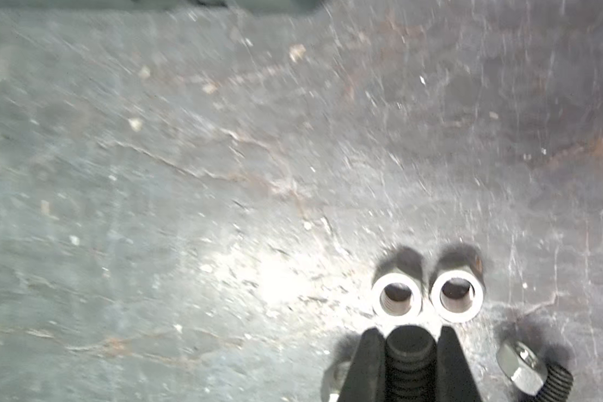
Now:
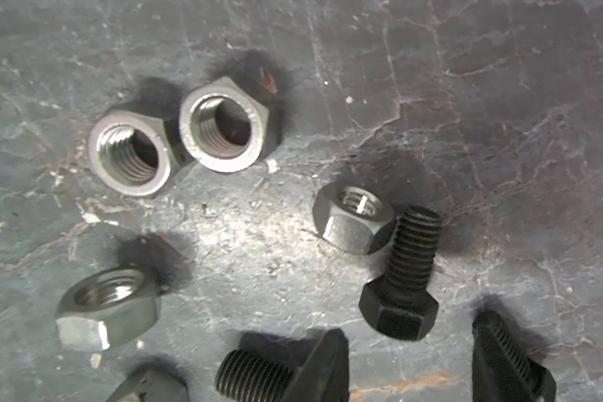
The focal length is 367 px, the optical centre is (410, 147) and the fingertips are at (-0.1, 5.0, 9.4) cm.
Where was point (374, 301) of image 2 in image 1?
out of view
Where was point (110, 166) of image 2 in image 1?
[381, 300]
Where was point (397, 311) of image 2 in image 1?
out of view
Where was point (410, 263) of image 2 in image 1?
out of view
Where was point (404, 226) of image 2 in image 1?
[551, 377]
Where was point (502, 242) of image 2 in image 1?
out of view
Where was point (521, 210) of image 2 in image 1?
out of view
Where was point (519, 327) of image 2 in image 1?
out of view
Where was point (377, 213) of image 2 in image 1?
[537, 366]
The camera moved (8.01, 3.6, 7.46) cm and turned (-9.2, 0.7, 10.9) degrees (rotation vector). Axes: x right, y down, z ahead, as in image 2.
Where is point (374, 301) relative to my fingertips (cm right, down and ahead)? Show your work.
Match in image 1: out of view, so can't triangulate
Depth by eye ≈ 10.6 cm
Right of the camera ≈ -1.0 cm
Down from the camera ≈ 4.2 cm
Offset = (right, down, depth) - fingertips = (-1.0, 4.2, 10.6) - (-0.1, 5.0, 9.4) = (-0.9, -0.8, 1.2) cm
Between the fingers? maybe
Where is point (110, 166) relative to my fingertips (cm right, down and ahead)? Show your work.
Match in image 1: (381, 300)
Lens distortion: small
Without the rotation = (381, 300) rotated by (9.2, -0.7, -10.9) degrees = (401, 238)
Disparity in x = 401 - 110 = 291 px
Pixels from centre = 401 - 410 = -9 px
Depth = (focal length · move right - pixels from centre · move ahead) / disparity = (367 · 8.01 - (-9) · 7.46) / 291 = (2939.67 - (-67.14)) / 291 = 3006.81 / 291 = 10.3 cm
Right of the camera = (x - centre x) · depth / focal length = (110 - 410) · 10.3 / 367 = -8.4 cm
Down from the camera = (y - centre y) · depth / focal length = (166 - 147) · 10.3 / 367 = 0.5 cm
Offset = (right, down, depth) - fingertips = (-8.4, 0.5, 10.3) - (-0.1, 5.0, 9.4) = (-8.3, -4.5, 0.9) cm
Between the fingers? no
